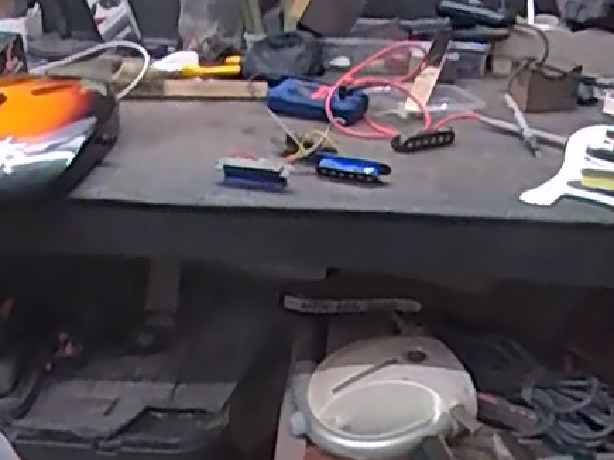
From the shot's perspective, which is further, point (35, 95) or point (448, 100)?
point (448, 100)

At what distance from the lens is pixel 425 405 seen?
0.99 m

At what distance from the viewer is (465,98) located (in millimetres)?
1038

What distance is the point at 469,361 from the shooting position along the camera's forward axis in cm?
110.1

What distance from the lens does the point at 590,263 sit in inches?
31.54

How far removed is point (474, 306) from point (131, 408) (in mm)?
494

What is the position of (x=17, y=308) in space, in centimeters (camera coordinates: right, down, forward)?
(-41.5, 11.2, 121.9)

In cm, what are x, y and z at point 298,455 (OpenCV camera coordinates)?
(-1.0, 27.6, 104.7)

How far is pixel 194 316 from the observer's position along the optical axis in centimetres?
149.2

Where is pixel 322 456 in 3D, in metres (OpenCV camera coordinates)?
(0.018, 0.270, 1.018)

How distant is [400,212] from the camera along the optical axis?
781 mm

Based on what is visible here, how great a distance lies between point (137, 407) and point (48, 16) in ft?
1.87

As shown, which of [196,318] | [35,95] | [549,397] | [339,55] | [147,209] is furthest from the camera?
[196,318]

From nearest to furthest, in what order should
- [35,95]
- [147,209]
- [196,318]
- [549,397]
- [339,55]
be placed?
[147,209]
[35,95]
[549,397]
[339,55]
[196,318]

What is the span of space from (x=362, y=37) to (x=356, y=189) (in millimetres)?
474

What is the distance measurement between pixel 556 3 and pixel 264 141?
503mm

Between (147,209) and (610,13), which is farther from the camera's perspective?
(610,13)

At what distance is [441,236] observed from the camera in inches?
31.18

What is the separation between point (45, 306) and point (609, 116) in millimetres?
800

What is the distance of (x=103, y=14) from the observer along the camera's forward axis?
121.5 cm

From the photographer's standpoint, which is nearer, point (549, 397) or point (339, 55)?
point (549, 397)

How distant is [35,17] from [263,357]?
0.65 m

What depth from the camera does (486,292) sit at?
1.19m
